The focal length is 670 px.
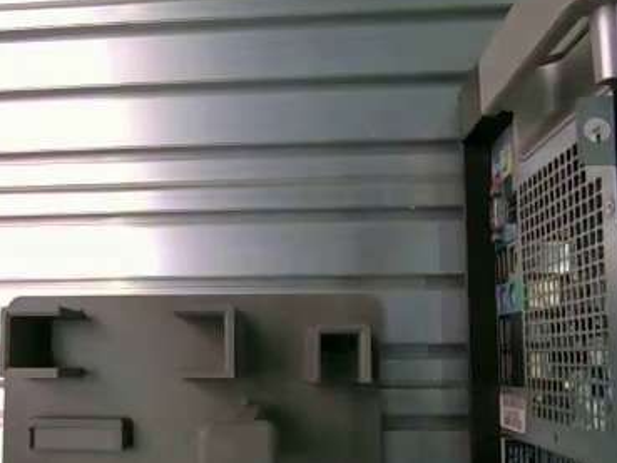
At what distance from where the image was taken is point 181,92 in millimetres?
409

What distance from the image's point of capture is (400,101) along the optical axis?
1.325 ft

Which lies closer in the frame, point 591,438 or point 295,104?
point 591,438

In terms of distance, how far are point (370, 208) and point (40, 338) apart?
0.665 feet

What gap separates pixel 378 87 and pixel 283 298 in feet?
0.443

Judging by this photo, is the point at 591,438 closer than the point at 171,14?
Yes

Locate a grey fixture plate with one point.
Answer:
[196,450]

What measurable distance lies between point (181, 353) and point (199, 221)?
7.9 centimetres

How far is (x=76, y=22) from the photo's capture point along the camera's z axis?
0.418 meters

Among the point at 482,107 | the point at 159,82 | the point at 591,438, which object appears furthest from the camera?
the point at 159,82

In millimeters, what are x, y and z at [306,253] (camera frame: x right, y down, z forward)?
(-2, 13, 388)

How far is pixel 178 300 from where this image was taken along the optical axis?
377 millimetres

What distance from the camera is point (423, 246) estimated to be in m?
0.388

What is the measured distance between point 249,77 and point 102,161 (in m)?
0.102

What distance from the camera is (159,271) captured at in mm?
386

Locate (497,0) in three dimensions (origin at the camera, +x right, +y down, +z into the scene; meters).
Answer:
(0.109, -0.134, 0.421)

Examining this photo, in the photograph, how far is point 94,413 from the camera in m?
0.357

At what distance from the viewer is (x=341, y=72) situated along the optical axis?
40.8 centimetres
